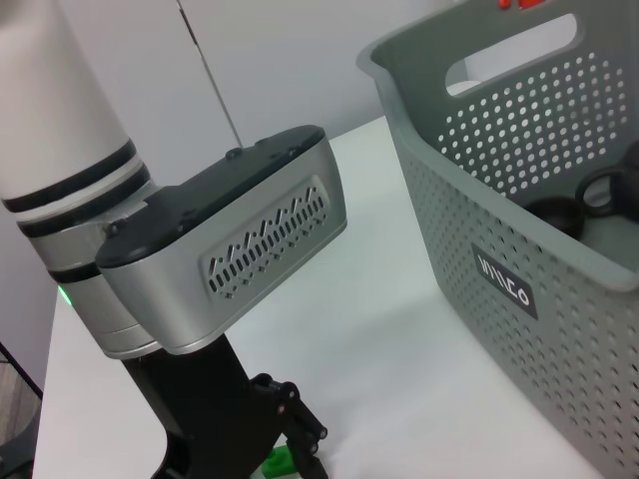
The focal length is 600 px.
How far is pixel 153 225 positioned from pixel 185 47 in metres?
0.555

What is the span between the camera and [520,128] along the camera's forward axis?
478 millimetres

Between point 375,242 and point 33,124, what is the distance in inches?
14.54

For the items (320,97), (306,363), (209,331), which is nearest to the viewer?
(209,331)

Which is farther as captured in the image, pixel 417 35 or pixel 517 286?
pixel 417 35

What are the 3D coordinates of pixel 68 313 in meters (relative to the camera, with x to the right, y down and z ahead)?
(-0.273, 0.076, 0.647)

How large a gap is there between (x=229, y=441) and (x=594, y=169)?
0.382m

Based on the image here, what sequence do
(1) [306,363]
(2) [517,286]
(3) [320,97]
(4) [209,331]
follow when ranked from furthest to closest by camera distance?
(3) [320,97]
(1) [306,363]
(2) [517,286]
(4) [209,331]

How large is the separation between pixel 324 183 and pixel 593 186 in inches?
12.31

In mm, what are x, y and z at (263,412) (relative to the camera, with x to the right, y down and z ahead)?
(-32, 88, 314)

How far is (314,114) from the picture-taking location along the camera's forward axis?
32.00 inches

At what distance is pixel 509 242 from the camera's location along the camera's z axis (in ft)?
0.929

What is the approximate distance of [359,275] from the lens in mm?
527

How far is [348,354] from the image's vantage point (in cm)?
45.3

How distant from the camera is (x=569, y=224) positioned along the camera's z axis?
470 mm

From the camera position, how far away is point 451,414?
0.379 metres

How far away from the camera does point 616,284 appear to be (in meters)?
0.206

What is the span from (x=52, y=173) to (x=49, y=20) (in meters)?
0.058

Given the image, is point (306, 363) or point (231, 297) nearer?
point (231, 297)

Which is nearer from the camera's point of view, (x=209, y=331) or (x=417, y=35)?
(x=209, y=331)

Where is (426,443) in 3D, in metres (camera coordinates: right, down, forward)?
(0.061, 0.122, 0.369)

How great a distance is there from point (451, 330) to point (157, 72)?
49.3cm

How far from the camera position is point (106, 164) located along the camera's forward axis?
250mm
